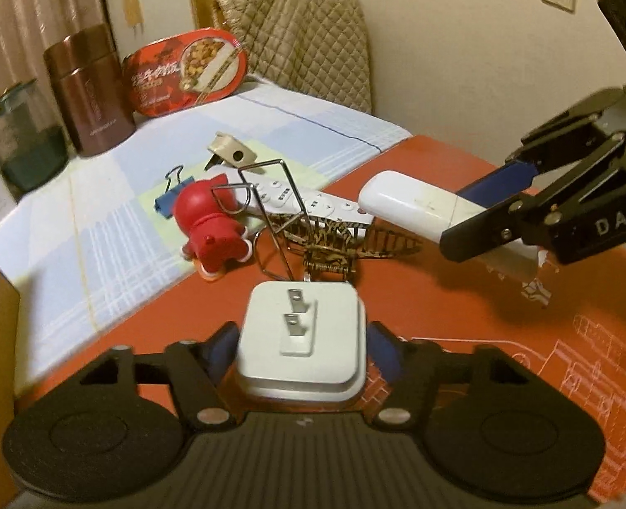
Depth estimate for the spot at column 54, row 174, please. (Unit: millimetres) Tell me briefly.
337 mm or so.
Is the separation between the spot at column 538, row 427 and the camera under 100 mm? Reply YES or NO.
YES
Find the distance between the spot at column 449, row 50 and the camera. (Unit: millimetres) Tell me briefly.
Depth: 603 mm.
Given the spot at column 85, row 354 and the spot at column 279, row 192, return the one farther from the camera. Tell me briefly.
The spot at column 279, row 192, by depth.
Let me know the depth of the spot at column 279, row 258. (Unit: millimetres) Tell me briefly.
Looks like 211 mm.
